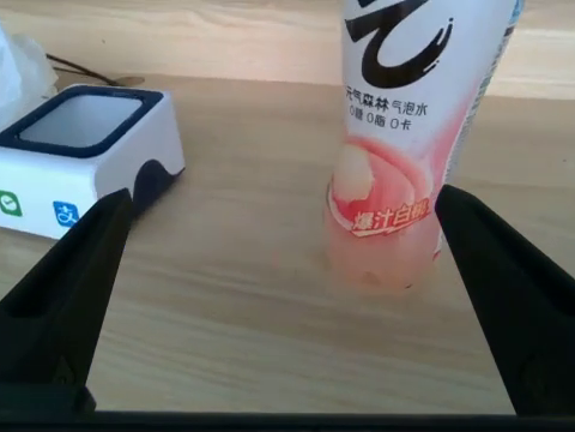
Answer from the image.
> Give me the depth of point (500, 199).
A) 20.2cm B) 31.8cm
B) 31.8cm
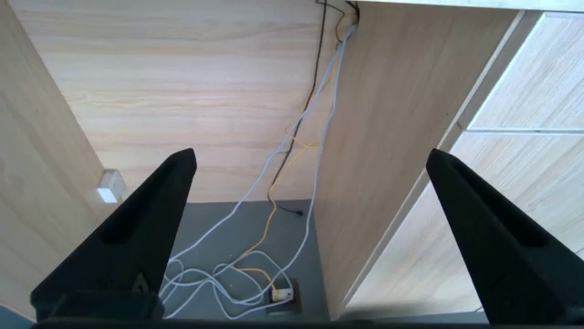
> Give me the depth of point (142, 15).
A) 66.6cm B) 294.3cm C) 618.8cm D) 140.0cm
A) 66.6cm
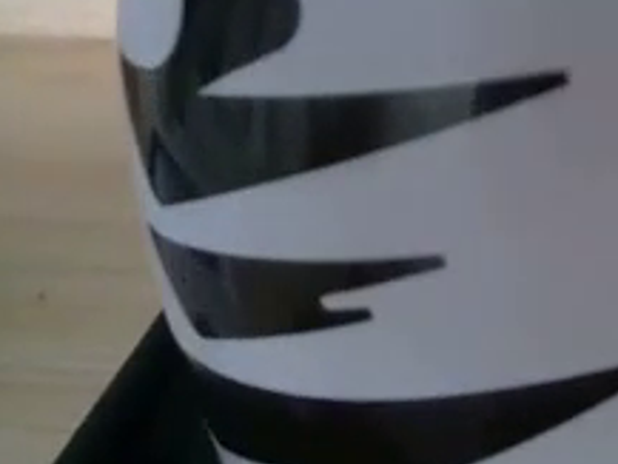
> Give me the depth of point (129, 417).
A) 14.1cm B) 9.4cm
B) 9.4cm
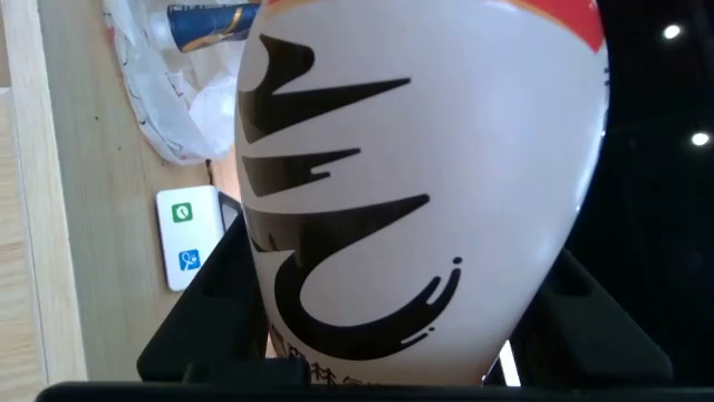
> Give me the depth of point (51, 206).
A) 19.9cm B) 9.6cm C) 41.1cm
A) 19.9cm
